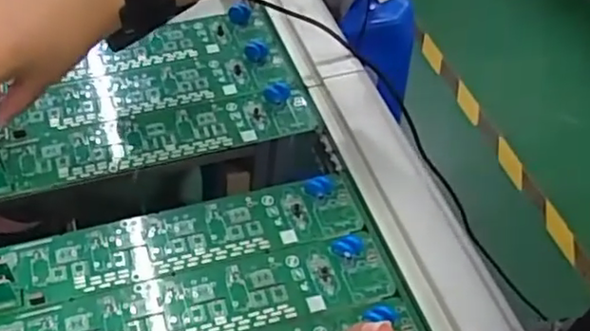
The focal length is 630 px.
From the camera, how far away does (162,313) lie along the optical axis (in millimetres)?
368

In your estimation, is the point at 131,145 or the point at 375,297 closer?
the point at 375,297

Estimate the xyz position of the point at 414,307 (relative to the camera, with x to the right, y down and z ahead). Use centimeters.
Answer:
(7.2, 8.6, 39.2)

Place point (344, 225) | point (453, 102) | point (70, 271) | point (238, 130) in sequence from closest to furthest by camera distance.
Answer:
point (70, 271), point (344, 225), point (238, 130), point (453, 102)

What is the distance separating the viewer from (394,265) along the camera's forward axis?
0.408m

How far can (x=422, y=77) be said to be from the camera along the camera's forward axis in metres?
1.802

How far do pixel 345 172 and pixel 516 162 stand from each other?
1239mm

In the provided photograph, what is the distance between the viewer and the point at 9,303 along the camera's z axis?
36.1 centimetres

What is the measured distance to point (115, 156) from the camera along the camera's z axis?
44.1 cm

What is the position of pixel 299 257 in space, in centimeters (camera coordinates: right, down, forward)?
(0.3, 5.9, 40.4)

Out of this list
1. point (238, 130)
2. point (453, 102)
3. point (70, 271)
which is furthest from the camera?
point (453, 102)

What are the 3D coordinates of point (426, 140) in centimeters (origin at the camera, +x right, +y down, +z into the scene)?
(33.9, -6.3, 171.6)

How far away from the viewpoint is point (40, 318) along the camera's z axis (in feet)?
1.173

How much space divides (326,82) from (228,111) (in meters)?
0.080

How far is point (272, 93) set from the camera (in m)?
0.492

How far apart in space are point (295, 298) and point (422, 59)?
60.03 inches

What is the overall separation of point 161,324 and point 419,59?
1567 millimetres

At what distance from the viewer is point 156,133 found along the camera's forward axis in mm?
462

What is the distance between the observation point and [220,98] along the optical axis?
0.491 meters

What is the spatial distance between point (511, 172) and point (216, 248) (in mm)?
1311

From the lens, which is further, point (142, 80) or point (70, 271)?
point (142, 80)

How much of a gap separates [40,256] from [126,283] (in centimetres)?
6.0

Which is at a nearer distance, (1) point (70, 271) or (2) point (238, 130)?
(1) point (70, 271)
